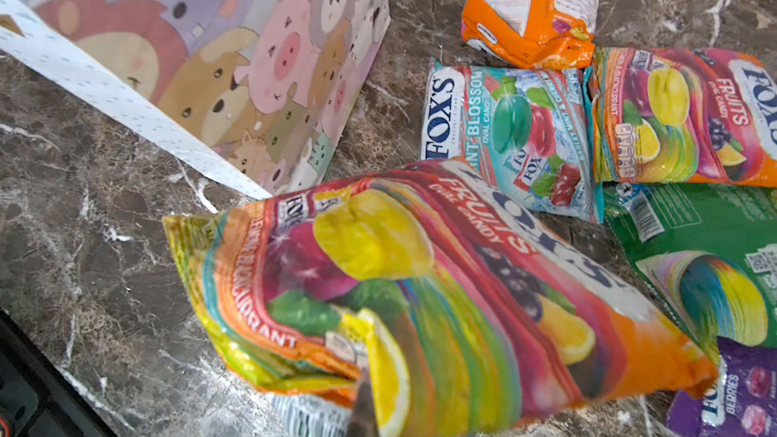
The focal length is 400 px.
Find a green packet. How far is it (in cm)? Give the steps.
Position in the image: (759, 270)
Opposite edges: (760, 188), (760, 345)
Size in the image = 345 - 188 = 157 px
Physical size ≈ 11.0 cm
Distance = focal length × physical size / size in the image = 400 × 11.0 / 157 = 28.0 cm
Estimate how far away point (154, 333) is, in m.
0.345
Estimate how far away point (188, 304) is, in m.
0.349
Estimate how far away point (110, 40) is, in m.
0.130
